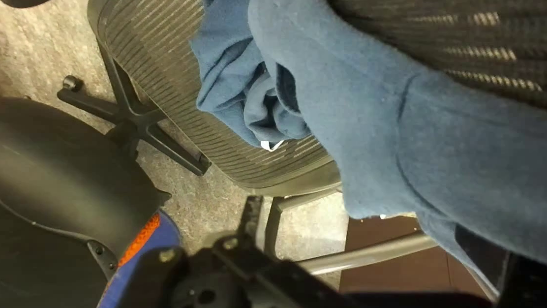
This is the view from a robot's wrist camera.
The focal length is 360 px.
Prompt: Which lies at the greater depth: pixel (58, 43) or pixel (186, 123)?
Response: pixel (58, 43)

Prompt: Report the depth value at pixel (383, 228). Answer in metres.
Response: approx. 1.324 metres

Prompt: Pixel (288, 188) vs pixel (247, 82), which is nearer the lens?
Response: pixel (247, 82)

